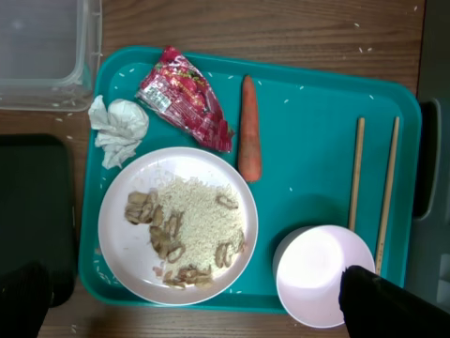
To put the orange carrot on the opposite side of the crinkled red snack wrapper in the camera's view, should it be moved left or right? Left.
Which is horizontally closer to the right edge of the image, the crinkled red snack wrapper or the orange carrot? The orange carrot.
